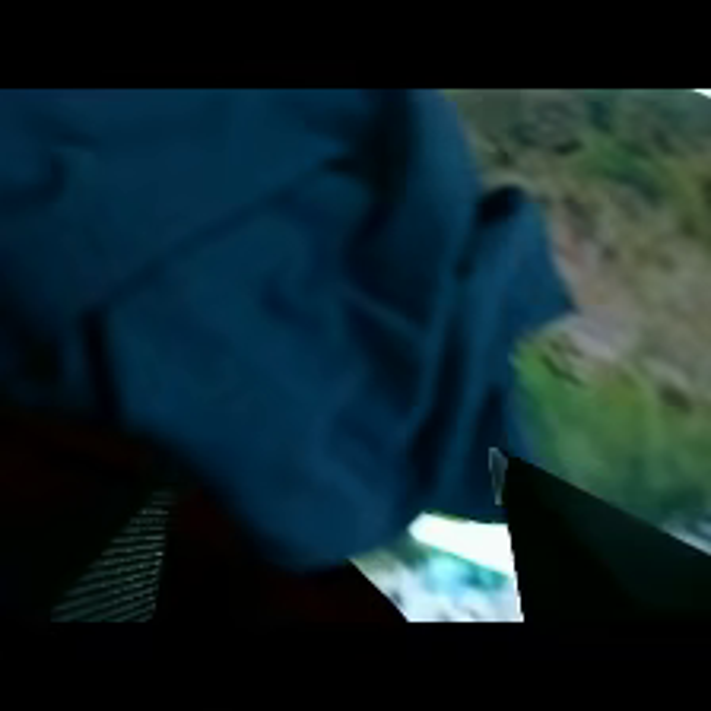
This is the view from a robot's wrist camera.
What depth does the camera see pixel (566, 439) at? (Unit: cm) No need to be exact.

36

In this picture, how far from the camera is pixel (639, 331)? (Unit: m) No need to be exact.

0.38

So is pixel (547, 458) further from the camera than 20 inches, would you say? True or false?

false

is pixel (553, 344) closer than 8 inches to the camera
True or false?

false

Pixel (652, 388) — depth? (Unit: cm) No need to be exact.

38

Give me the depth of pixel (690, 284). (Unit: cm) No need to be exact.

39

